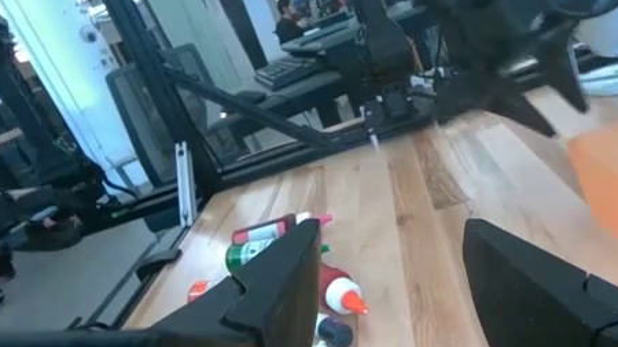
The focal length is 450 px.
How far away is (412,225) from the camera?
0.47m

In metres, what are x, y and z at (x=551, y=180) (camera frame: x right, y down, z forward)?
(0.250, 0.007, 0.439)

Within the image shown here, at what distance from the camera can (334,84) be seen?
1120 mm

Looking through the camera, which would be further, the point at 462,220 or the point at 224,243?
the point at 224,243

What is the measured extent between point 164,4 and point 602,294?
4.70 meters

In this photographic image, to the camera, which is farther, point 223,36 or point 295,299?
point 223,36

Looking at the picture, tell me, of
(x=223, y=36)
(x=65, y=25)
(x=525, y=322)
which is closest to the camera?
(x=525, y=322)

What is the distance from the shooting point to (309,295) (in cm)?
9.1

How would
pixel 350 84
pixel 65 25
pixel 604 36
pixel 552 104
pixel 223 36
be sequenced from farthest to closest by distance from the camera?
pixel 223 36 → pixel 65 25 → pixel 350 84 → pixel 552 104 → pixel 604 36

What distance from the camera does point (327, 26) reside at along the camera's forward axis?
4.625 ft

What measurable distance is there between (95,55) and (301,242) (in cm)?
437.0

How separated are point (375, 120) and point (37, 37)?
12.615 ft

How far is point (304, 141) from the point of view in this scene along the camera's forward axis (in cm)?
78.2

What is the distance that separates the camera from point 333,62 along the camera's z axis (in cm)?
112.3

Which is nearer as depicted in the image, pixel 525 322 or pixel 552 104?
pixel 525 322

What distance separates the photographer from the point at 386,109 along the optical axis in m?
0.73

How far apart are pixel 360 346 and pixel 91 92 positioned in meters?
4.12

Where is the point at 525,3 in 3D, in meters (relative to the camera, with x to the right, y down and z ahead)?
(0.186, -0.146, 0.363)

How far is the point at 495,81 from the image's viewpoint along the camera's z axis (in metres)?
0.40

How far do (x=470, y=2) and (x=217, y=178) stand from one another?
550 mm

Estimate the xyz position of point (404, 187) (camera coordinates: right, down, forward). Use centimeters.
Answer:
(12.0, 1.7, 55.4)

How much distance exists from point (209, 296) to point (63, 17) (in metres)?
4.43

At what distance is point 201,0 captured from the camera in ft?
14.76
